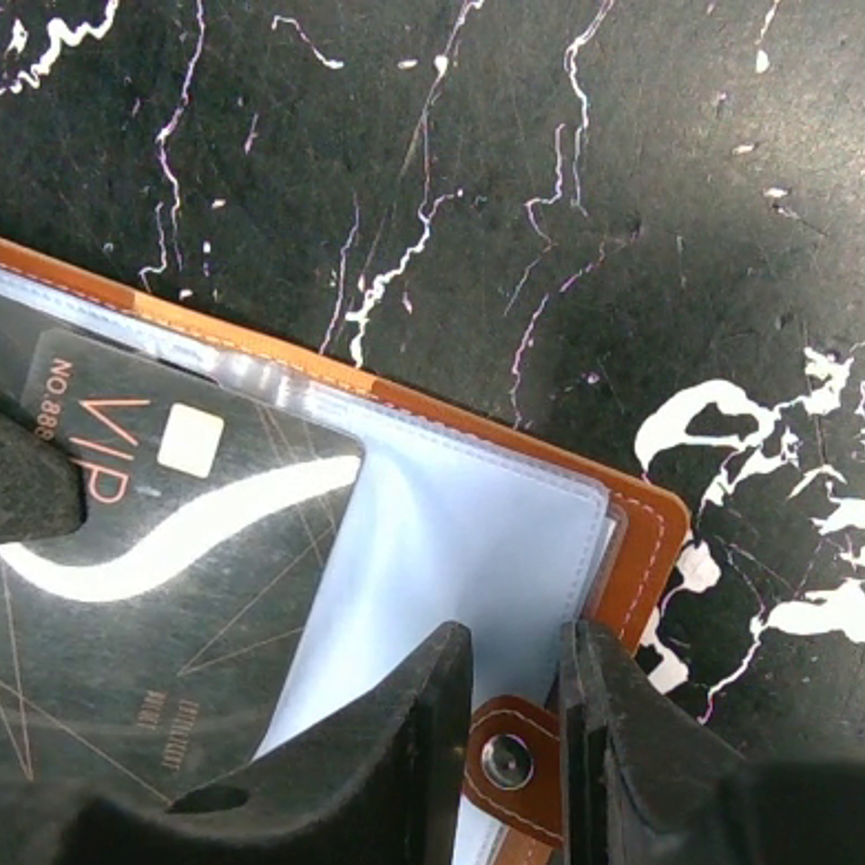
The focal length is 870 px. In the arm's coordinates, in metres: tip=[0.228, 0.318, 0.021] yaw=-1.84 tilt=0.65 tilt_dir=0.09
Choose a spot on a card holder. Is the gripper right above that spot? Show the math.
Card holder: pixel (487, 529)
Where the gripper would land: (516, 634)
Gap right in the picture ≈ -0.005 m
Gap up in the picture ≈ 0.018 m
Picture right, in the arm's axes = (cos(yaw), sin(yaw)) = (cos(-1.84), sin(-1.84)) = (-0.266, -0.964)
Picture up, in the arm's axes = (-sin(yaw), cos(yaw)) = (0.964, -0.266)
Move = gap right × picture right + gap up × picture up = -0.005 × (-0.266, -0.964) + 0.018 × (0.964, -0.266) = (0.019, 0.000) m
Target = tip + move = (0.228, 0.318) + (0.019, 0.000) = (0.247, 0.318) m
Length of the move = √(0.019² + 0.000²) = 0.019 m
Lined up (within 0.02 m)? 0.019 < 0.02, so yes
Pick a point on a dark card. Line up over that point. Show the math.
Dark card: pixel (129, 642)
Where the gripper would land: (516, 634)
Gap right in the picture ≈ -0.070 m
Gap up in the picture ≈ -0.005 m
Picture right, in the arm's axes = (cos(yaw), sin(yaw)) = (cos(-1.84), sin(-1.84)) = (-0.266, -0.964)
Picture up, in the arm's axes = (-sin(yaw), cos(yaw)) = (0.964, -0.266)
Move = gap right × picture right + gap up × picture up = -0.070 × (-0.266, -0.964) + (-0.005) × (0.964, -0.266) = (0.014, 0.069) m
Target = tip + move = (0.228, 0.318) + (0.014, 0.069) = (0.242, 0.387) m
Length of the move = √(0.014² + 0.069²) = 0.070 m
Lined up already (within 0.02 m)? 0.070 ≥ 0.02, so no
